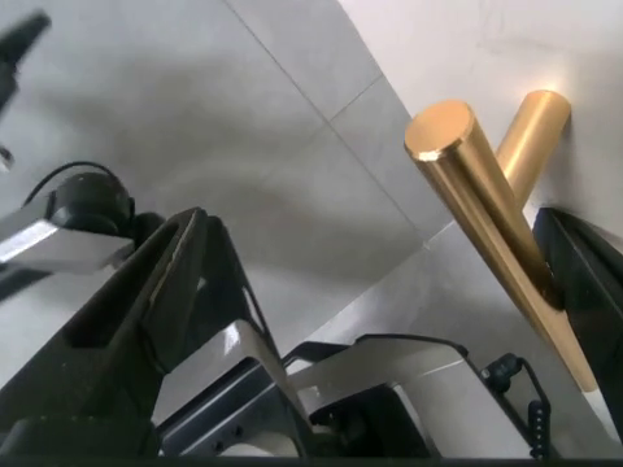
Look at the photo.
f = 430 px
Question: Work out how far the point at column 386, row 331 is from the camera's viewpoint.
(A) 474 millimetres
(B) 139 millimetres
(C) 875 millimetres
(D) 256 millimetres
Answer: C

Question: Can you tell how far the point at column 322, row 257 is from the camera?
(A) 1735 millimetres
(B) 3518 millimetres
(C) 422 millimetres
(D) 855 millimetres
Answer: D

Question: Range to the point at column 226, row 104?
(A) 169 millimetres
(B) 256 millimetres
(C) 388 millimetres
(D) 587 millimetres
Answer: D

Question: More than 300 millimetres between the camera and the point at column 351, row 123?
(A) Yes
(B) No
Answer: A

Question: Distance from camera to the point at column 3, row 135: does it exceed 430 millimetres?
(A) No
(B) Yes
Answer: B

Question: So how far away from us is the point at column 152, row 117 in this picture?
(A) 931 millimetres
(B) 1494 millimetres
(C) 2398 millimetres
(D) 580 millimetres
Answer: D

Question: Estimate how far from the lens the point at column 469, row 318 is.
(A) 761 millimetres
(B) 169 millimetres
(C) 359 millimetres
Answer: A

Question: Work out how far the point at column 469, row 318 is from the point at column 152, row 117.
(A) 890 millimetres
(B) 617 millimetres
Answer: B

